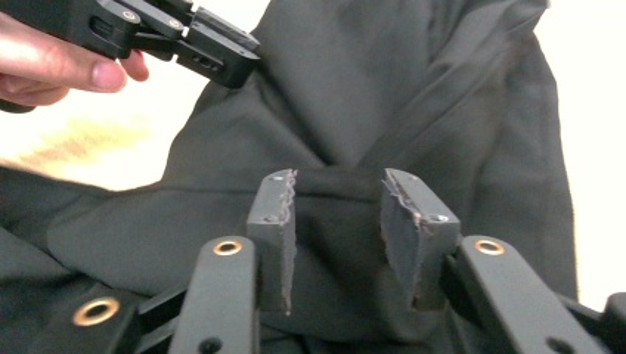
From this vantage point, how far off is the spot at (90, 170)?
9.0 inches, roughly.
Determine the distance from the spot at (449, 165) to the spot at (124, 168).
Close to 8.4 inches.
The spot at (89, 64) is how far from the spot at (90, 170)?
It's about 4.4 inches.
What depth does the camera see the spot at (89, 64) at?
5.7 inches, roughly.
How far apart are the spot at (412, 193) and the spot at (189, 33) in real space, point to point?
Approximately 5.7 inches.
